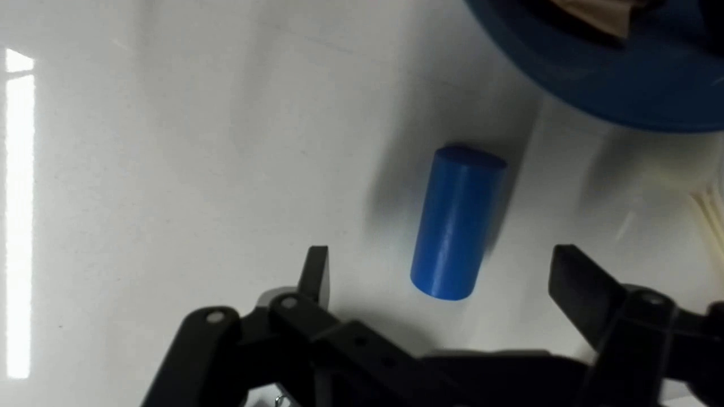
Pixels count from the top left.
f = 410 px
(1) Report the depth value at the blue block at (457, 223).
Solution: I'd say 161 millimetres.
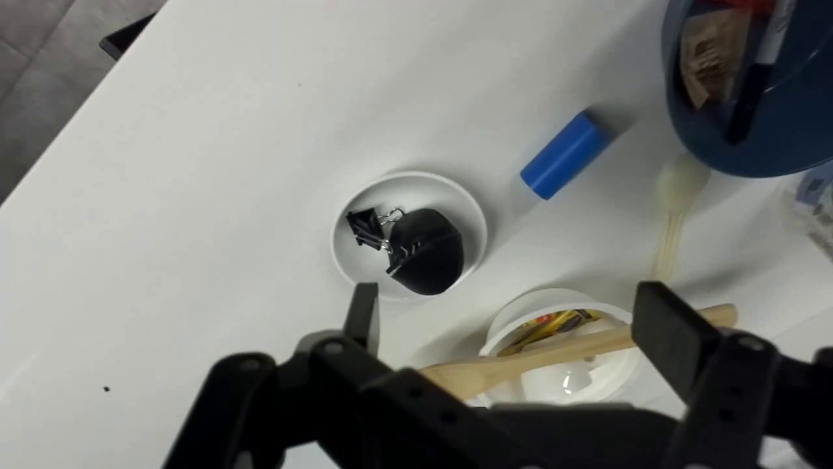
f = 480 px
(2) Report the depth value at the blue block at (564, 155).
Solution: I'd say 326 millimetres.
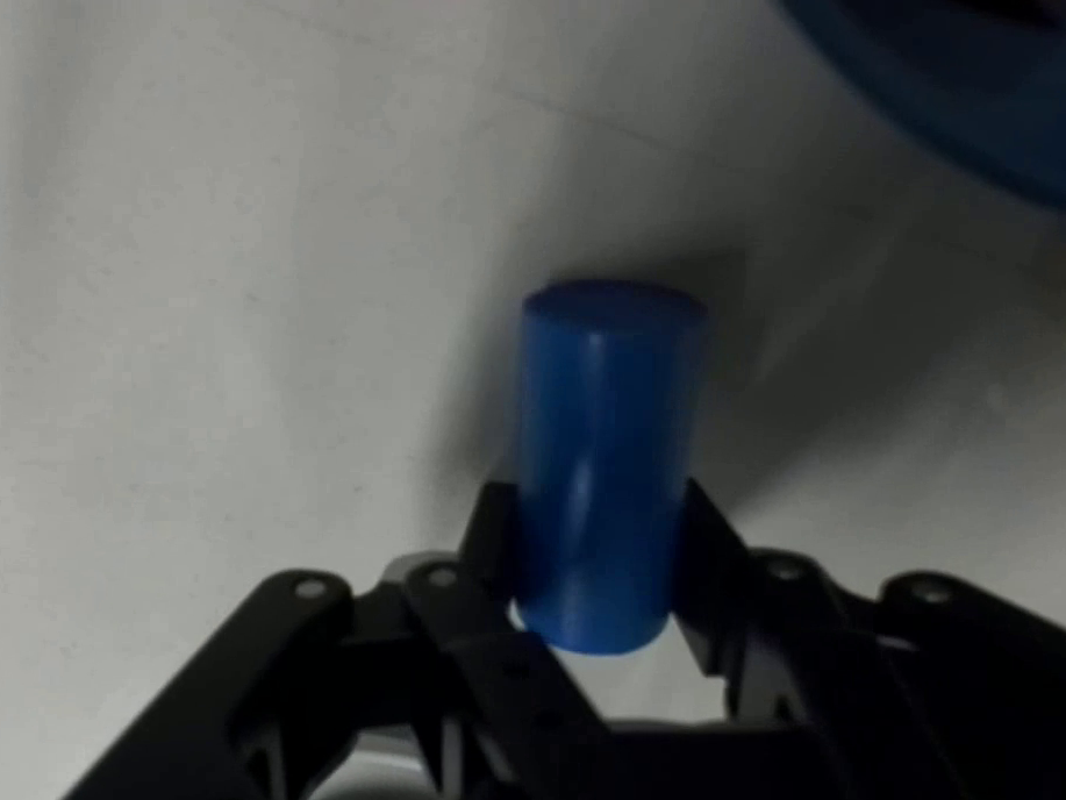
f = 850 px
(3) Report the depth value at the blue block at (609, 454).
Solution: I'd say 137 millimetres.
